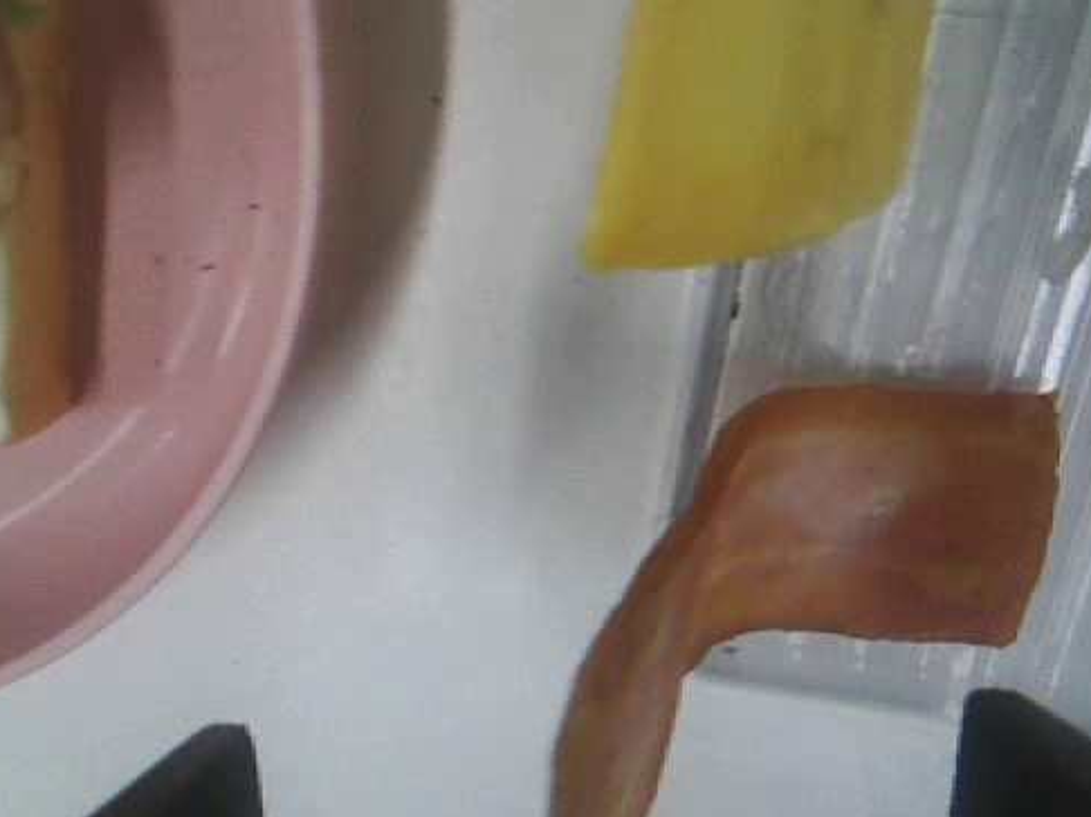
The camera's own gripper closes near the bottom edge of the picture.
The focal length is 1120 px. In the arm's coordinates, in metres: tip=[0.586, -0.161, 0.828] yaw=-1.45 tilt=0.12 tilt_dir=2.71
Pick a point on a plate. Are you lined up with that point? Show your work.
Plate: pixel (10, 551)
Where the gripper would land: (587, 789)
Error right in the picture ~ -0.104 m
Error up in the picture ~ -0.017 m, after correcting for the viewing angle (in raw pixels, the point is above the landing spot)
Picture right, in the arm's axes = (cos(yaw), sin(yaw)) = (cos(-1.45), sin(-1.45)) = (0.121, -0.993)
Picture up, in the arm's axes = (-sin(yaw), cos(yaw)) = (0.993, 0.121)
Move = error right * picture right + error up * picture up = -0.104 * (0.121, -0.993) + (-0.017) * (0.993, 0.121) = (-0.029, 0.101) m
Target = tip + move = (0.586, -0.161) + (-0.029, 0.101) = (0.557, -0.060) m
Length of the move = sqrt((-0.029)**2 + 0.101**2) = 0.105 m
Lined up (within 0.02 m)? 0.105 >= 0.02, so no
